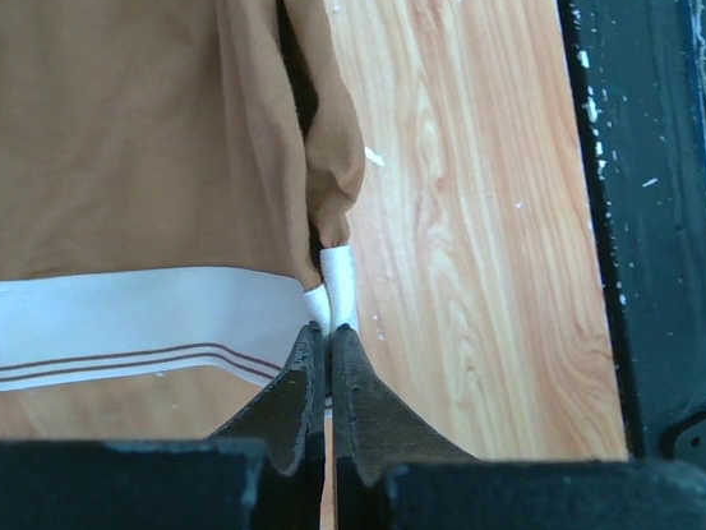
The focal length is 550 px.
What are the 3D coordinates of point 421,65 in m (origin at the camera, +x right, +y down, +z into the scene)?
(0.028, -0.082, 0.228)

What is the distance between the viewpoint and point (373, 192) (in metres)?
0.23

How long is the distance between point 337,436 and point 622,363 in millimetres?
260

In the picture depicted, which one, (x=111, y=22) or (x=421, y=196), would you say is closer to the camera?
(x=111, y=22)

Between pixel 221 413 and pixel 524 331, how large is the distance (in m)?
0.15

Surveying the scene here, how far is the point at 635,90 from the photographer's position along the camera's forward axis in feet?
0.87

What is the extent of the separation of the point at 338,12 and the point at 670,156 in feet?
0.60

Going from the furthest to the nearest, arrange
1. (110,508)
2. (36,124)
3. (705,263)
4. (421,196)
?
(705,263)
(421,196)
(36,124)
(110,508)

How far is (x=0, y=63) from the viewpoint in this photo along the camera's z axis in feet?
0.58

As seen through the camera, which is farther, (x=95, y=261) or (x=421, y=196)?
(x=421, y=196)

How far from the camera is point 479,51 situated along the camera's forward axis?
0.24m

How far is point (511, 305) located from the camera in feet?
0.86

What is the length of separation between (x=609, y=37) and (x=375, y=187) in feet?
0.44

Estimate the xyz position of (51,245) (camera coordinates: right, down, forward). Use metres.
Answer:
(-0.106, -0.007, 0.190)

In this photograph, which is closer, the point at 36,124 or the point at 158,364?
the point at 36,124

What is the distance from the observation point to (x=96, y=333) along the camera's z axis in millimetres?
199

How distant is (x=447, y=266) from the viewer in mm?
248

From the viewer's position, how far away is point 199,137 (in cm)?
19.8

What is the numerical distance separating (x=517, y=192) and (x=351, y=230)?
0.266 ft

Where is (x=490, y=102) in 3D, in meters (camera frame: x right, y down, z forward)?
(0.059, -0.070, 0.242)

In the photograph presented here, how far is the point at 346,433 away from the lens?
8.0 centimetres

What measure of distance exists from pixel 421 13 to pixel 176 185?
0.12 m

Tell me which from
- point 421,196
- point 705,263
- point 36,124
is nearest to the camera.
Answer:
point 36,124
